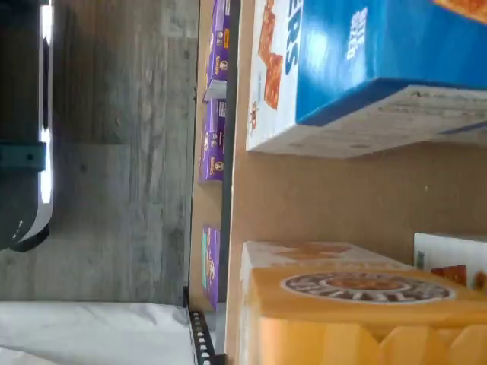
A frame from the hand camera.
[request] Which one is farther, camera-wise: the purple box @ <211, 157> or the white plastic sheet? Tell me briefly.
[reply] The white plastic sheet sits farther back.
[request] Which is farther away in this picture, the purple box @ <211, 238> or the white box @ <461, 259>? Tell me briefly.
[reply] The purple box is farther.
